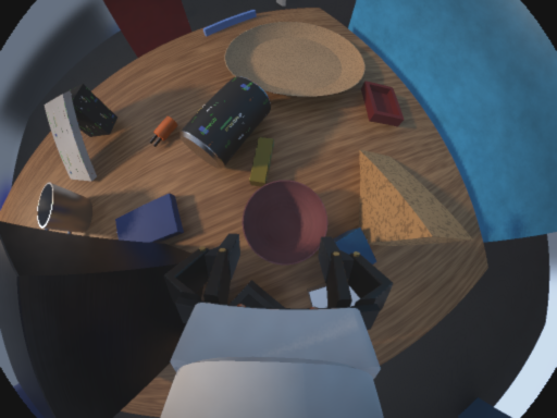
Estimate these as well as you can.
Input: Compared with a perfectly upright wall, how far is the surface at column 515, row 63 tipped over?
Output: ~0°
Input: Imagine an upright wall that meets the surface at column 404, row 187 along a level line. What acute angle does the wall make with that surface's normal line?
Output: ~46°
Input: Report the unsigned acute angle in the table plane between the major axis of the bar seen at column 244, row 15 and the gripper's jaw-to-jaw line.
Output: ~41°
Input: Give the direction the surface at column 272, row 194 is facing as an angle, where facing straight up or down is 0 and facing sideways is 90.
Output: ~58°
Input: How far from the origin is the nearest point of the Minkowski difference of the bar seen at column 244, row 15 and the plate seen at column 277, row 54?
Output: ~4 inches
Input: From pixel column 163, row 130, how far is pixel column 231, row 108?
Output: ~5 inches
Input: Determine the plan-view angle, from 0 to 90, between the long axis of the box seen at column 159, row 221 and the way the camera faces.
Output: ~67°
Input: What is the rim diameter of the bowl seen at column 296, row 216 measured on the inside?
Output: ~4 inches
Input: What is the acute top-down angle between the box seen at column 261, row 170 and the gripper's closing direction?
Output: ~83°
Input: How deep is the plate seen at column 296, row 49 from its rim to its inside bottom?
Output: ~1 inch
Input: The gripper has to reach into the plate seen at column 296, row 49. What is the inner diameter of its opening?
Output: ~10 inches
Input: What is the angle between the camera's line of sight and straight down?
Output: ~11°
